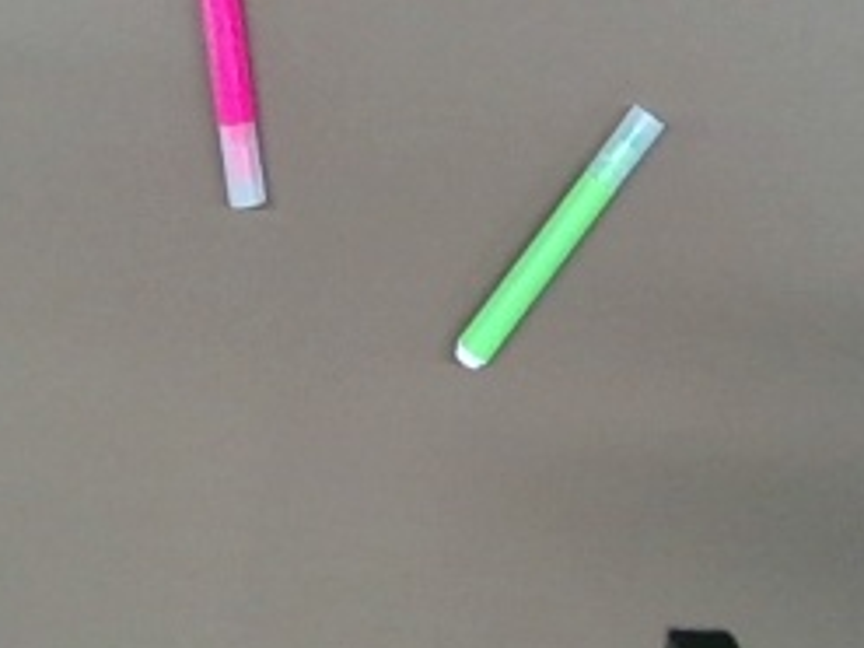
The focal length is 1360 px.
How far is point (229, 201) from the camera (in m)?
0.580
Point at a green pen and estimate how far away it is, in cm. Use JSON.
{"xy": [596, 183], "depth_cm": 56.7}
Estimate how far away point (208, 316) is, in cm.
58.9
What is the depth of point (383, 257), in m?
0.583
